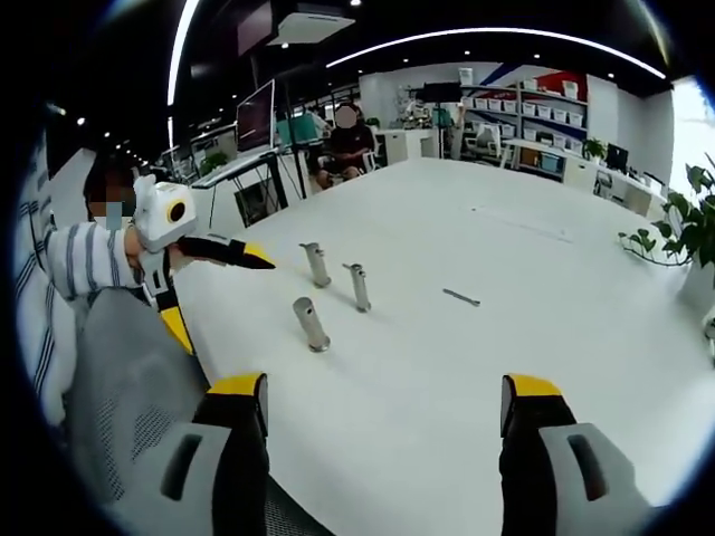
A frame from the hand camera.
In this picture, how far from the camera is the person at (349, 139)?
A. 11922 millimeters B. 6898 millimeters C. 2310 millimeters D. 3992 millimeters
C
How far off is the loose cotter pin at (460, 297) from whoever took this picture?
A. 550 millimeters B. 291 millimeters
B
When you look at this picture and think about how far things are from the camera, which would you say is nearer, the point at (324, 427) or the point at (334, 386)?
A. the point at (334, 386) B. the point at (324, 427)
B
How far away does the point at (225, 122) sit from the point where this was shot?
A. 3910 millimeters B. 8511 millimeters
A
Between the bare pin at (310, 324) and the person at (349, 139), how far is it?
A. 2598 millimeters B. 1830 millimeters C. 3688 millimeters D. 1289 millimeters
A
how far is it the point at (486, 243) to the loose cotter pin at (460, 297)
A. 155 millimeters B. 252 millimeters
A
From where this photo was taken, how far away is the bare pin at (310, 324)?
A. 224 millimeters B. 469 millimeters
A
